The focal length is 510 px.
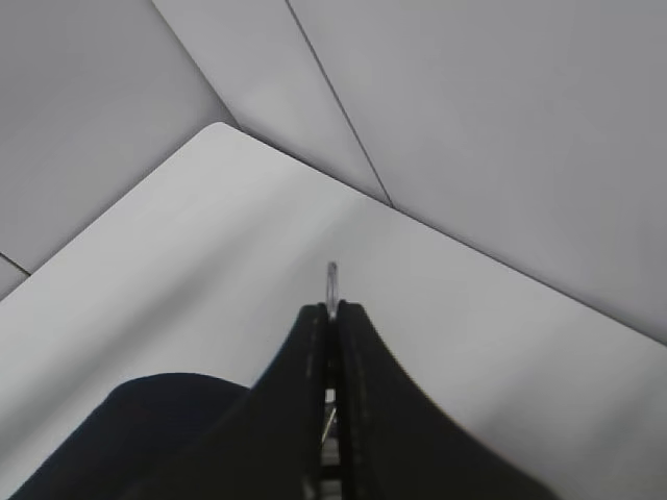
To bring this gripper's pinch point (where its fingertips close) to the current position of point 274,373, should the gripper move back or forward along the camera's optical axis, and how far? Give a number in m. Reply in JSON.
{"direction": "back", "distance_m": 0.034}

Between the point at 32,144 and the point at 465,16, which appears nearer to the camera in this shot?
the point at 465,16

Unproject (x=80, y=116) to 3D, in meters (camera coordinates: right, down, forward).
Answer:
(-0.336, -0.151, 0.678)

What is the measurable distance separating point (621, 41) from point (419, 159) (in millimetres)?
191

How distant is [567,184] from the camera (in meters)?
0.250

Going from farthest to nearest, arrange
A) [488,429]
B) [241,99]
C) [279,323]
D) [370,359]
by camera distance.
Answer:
1. [241,99]
2. [279,323]
3. [488,429]
4. [370,359]

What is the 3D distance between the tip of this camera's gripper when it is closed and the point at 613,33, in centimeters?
14.0

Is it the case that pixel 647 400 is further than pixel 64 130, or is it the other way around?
pixel 64 130

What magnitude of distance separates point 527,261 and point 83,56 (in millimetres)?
597

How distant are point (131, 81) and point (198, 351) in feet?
1.393

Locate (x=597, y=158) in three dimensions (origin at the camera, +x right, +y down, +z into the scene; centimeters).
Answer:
(11.2, -3.1, 22.1)

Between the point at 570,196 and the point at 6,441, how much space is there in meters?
0.548

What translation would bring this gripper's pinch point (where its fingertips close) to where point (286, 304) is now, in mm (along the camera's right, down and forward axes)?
(-42, 38, 321)

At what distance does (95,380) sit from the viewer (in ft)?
1.633

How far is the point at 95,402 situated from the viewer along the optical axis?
476 mm

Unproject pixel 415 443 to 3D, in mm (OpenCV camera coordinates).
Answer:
(10, 28, 67)

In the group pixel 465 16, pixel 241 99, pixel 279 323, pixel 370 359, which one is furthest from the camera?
pixel 241 99

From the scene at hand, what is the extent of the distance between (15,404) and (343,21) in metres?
0.509

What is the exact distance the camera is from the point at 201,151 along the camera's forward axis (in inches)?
28.60

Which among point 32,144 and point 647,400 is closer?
point 647,400

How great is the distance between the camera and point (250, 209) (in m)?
0.568

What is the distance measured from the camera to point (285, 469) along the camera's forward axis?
6.1cm

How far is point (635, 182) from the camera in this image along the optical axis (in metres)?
0.214

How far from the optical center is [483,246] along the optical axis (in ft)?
1.244

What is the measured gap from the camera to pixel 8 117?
632 millimetres

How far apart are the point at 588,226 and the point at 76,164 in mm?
655

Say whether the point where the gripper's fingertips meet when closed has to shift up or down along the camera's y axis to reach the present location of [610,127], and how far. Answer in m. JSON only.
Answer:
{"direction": "up", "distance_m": 0.066}
